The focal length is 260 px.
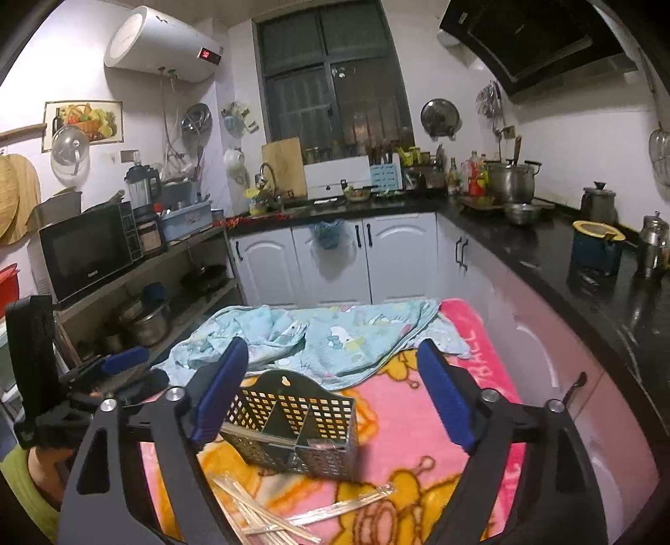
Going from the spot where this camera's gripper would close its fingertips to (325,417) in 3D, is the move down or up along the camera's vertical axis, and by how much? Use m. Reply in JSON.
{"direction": "down", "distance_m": 0.159}

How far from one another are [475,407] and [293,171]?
1976mm

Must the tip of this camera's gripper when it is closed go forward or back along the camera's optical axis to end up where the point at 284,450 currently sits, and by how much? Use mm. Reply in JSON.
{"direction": "forward", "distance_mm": 131}

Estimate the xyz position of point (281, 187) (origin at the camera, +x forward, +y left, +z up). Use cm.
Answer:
(186.7, 39.0, 67.7)

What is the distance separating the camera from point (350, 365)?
0.489m

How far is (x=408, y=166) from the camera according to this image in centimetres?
164.5

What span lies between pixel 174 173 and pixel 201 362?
1.275 metres

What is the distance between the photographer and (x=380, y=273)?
147.6cm

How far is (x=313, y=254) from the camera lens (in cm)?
149.4

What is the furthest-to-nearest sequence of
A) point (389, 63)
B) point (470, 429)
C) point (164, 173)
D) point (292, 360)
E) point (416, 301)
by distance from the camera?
point (389, 63) > point (164, 173) > point (416, 301) > point (292, 360) > point (470, 429)

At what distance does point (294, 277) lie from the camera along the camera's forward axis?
1570mm

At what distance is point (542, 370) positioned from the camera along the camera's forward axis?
0.357m

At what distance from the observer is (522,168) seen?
0.747 m

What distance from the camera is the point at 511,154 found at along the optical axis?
1.142 metres

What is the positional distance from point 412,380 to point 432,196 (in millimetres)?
1384

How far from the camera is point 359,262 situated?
1471 millimetres

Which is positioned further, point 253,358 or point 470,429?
point 253,358

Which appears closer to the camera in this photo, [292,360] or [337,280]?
[292,360]

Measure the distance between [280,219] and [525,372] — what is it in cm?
137.3

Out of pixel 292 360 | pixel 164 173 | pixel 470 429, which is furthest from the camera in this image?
pixel 164 173

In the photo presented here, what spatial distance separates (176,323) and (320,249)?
2.924 ft

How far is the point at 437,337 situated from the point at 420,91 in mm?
1800

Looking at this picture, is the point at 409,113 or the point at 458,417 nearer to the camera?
the point at 458,417

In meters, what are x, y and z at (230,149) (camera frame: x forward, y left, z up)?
(1.668, 0.774, 0.952)

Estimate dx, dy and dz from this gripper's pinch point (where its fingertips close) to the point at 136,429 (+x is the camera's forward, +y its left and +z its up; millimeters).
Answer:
(-67, 75, -21)

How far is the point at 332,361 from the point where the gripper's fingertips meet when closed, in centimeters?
40.1

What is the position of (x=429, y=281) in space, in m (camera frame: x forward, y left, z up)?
(1.436, -0.571, -0.037)
